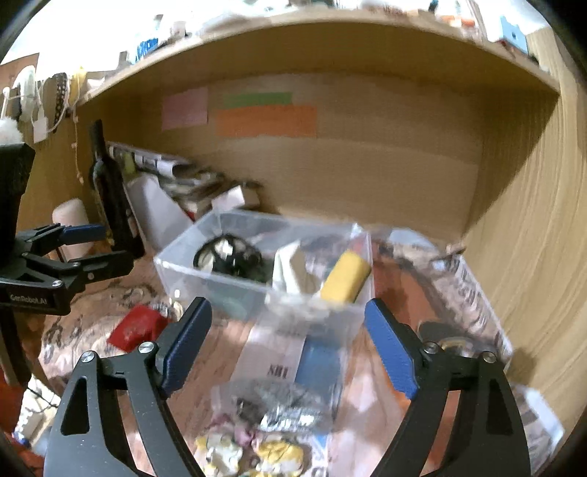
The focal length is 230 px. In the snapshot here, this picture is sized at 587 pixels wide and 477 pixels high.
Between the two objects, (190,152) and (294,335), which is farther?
(190,152)

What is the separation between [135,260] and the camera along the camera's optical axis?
36.3 centimetres

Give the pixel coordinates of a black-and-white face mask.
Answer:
(227, 255)

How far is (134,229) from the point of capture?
36.6cm

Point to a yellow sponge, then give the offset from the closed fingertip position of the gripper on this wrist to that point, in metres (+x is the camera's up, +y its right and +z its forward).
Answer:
[345,280], offset (-0.002, 0.058, 0.096)

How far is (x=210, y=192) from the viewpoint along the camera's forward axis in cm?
41.8

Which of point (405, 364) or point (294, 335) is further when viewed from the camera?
point (294, 335)

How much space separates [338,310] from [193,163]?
406mm

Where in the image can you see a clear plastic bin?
(176, 257)

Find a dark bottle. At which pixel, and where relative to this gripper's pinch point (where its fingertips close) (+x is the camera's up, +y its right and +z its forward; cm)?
(109,198), offset (11.8, -32.4, 18.3)

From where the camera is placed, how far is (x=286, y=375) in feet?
0.663

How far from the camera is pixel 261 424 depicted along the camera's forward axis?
0.132 meters

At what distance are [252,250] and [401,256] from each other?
299 millimetres

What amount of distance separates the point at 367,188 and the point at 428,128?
0.163 m

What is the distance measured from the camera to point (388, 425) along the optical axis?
13.8 centimetres

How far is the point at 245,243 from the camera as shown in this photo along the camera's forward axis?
32.1 centimetres

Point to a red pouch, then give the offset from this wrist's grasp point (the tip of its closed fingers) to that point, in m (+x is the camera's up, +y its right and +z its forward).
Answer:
(137,327), offset (-0.063, -0.179, 0.083)

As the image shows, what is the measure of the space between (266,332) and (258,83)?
416 millimetres

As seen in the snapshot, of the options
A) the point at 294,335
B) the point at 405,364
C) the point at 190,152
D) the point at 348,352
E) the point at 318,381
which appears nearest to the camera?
the point at 405,364

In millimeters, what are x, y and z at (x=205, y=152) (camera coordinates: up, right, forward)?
(202, -184, 452)

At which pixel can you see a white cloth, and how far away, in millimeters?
(290, 268), 247 millimeters

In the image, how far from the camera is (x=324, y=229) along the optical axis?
33.6 centimetres

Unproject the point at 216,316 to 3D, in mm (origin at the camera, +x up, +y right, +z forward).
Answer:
(-92, -91, 267)
